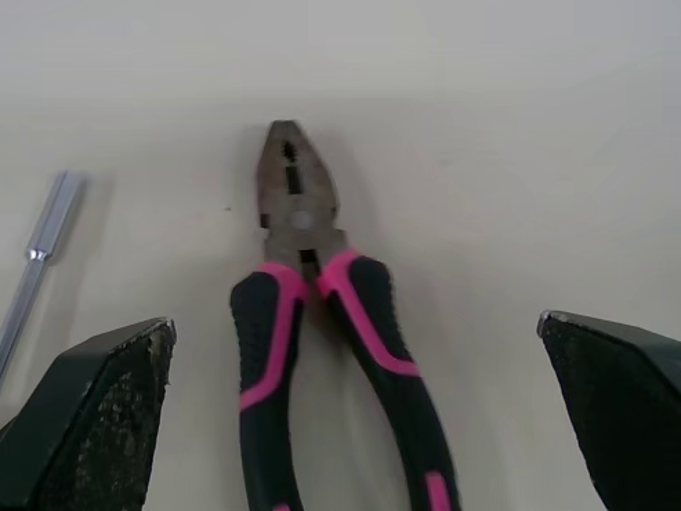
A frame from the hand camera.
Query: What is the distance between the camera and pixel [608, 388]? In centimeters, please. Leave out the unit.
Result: 8.2
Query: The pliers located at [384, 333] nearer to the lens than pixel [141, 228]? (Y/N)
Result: Y.
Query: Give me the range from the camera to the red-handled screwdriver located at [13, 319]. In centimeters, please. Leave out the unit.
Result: 15.7
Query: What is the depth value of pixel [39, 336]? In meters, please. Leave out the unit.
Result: 0.160
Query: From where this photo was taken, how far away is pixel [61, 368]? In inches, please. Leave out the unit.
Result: 2.7
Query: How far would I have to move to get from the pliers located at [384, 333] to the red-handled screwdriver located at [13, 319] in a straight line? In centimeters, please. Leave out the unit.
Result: 11.1
